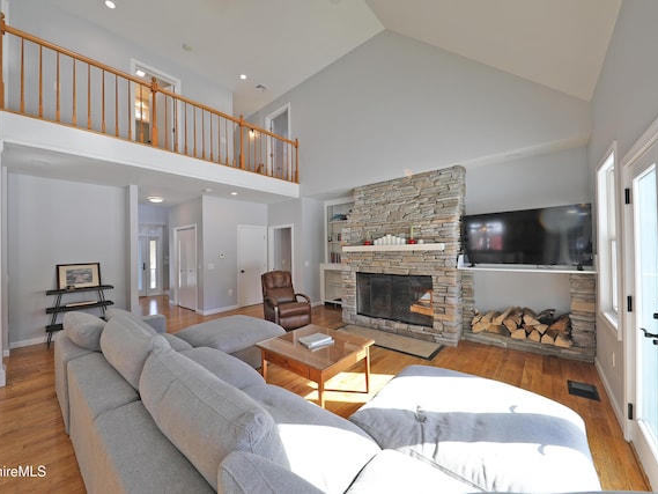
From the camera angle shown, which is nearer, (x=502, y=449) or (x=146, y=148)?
(x=502, y=449)

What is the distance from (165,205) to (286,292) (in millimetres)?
4202

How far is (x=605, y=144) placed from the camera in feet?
7.83

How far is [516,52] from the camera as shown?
286 centimetres

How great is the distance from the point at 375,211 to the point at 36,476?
445 cm

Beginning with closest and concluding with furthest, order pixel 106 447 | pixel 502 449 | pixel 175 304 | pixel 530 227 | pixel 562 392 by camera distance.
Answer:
1. pixel 106 447
2. pixel 502 449
3. pixel 562 392
4. pixel 530 227
5. pixel 175 304

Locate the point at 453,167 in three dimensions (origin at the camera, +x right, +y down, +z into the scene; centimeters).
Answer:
(179, -114, 390)

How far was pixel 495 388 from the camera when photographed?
178 centimetres

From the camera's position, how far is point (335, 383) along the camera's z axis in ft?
8.91

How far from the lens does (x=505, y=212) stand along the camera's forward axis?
343 cm

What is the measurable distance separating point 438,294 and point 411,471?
9.78 feet

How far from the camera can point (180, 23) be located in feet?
14.4

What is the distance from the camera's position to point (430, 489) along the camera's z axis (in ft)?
3.38

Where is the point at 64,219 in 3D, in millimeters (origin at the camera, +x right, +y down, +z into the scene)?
(-4068, -425, 4184)

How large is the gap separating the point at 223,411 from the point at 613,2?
3.38 metres

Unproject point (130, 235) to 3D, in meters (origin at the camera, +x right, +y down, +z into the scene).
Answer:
(-3.29, -0.19, 4.51)

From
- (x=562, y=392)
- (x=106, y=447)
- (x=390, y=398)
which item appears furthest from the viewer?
(x=562, y=392)

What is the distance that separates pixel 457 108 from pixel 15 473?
17.8ft

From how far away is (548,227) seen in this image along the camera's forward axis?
3.10 metres

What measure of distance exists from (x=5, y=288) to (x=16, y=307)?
1.69ft

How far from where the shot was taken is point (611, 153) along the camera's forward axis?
2.17 m

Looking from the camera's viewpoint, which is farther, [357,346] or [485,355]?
[485,355]

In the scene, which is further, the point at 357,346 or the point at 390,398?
the point at 357,346
